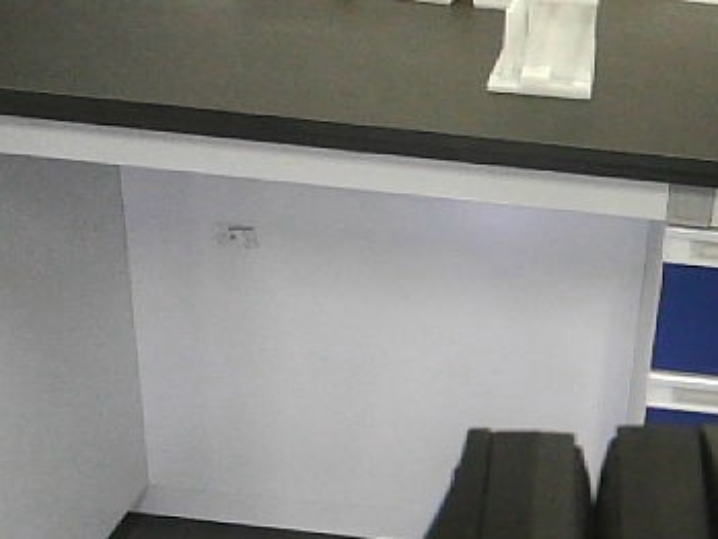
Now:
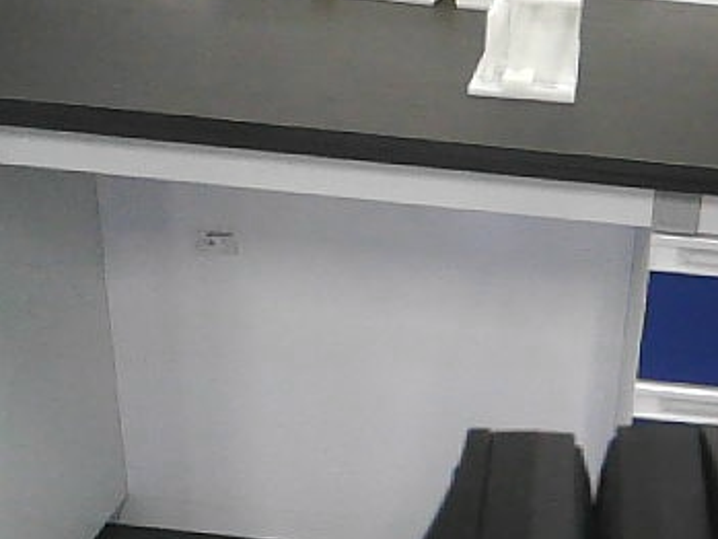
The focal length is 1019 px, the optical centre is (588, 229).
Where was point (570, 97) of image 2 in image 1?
[587, 94]
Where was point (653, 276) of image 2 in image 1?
[667, 269]
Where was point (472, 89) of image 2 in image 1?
[490, 85]
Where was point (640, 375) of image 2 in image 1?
[654, 365]
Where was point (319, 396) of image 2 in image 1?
[337, 387]
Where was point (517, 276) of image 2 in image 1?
[532, 271]
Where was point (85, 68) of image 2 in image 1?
[114, 64]
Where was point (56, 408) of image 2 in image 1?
[80, 397]
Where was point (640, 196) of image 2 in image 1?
[656, 190]
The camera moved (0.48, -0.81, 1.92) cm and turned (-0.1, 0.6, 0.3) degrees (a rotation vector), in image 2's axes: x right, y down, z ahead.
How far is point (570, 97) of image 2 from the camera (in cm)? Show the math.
Match in image 1: (587, 94)
Lens distortion: small
With the camera's turn undone = (587, 94) rotated by (0.1, -0.6, -0.3) degrees = (576, 92)
Disparity in x = 576 - 570 = 6 px, too small to triangulate
Depth by eye ≈ 95.2 cm
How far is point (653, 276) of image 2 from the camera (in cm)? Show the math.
Match in image 1: (667, 269)
Lens distortion: small
With the camera's turn undone = (667, 269) rotated by (0.1, -0.6, -0.3) degrees = (656, 267)
Disparity in y = 267 - 276 = -9 px, too small to triangulate
Depth by eye ≈ 87.1 cm
